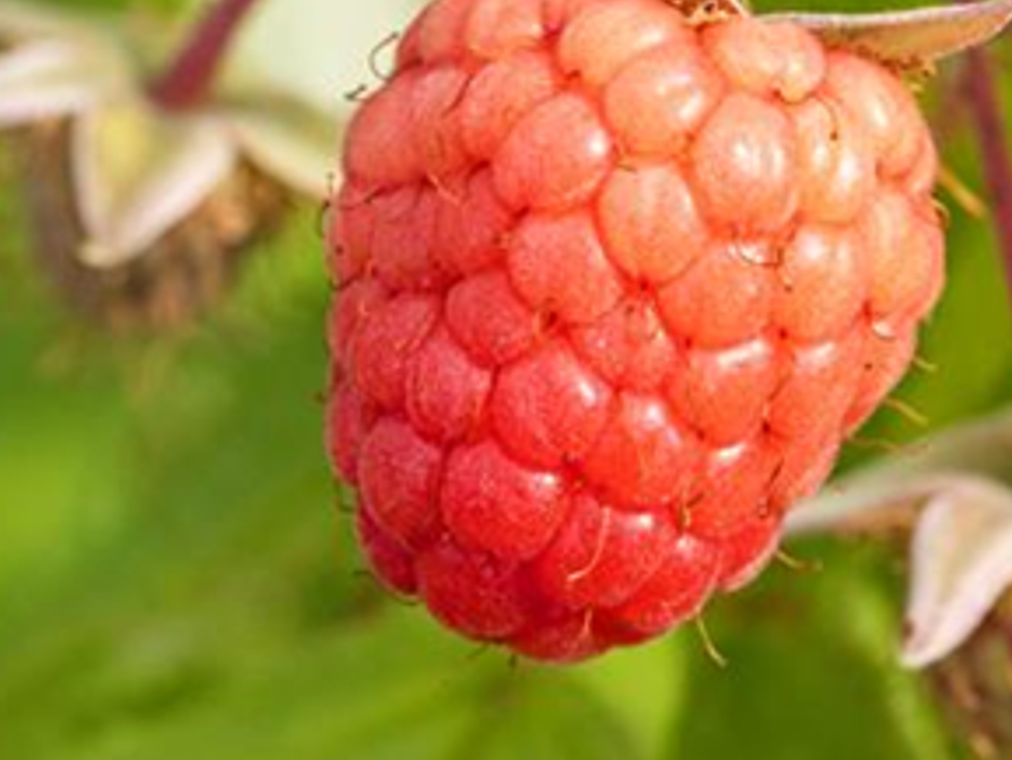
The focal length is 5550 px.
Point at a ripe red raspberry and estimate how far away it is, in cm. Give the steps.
Location: (611, 295)
Opposite edges: (456, 625), (744, 22)
Size in pixels = √((744 - 456)² + (625 - 22)²) = 668 px
Physical size ≈ 2.0 cm
Depth = focal length × physical size / size in pixels = 5550 × 2.0 / 668 = 16.6 cm
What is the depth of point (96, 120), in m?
0.20
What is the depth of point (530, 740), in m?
0.21
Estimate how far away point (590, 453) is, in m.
0.17
